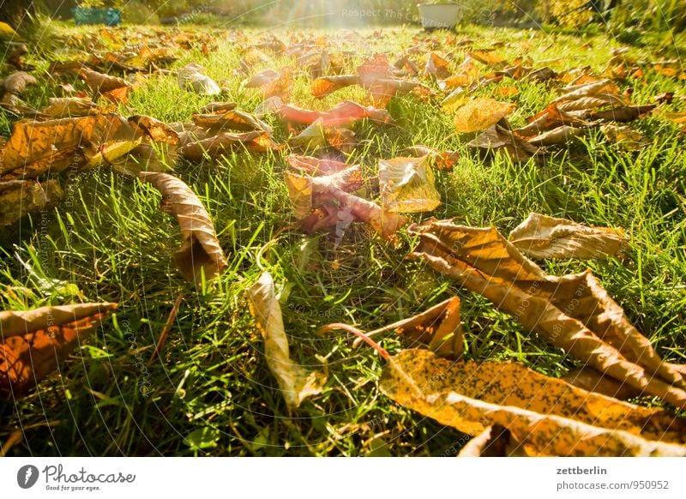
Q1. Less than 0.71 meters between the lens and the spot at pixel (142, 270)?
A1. No

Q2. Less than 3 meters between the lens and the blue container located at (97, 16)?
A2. No

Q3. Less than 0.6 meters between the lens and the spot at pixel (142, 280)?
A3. No

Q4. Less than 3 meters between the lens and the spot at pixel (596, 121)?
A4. Yes

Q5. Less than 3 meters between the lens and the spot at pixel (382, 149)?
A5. Yes

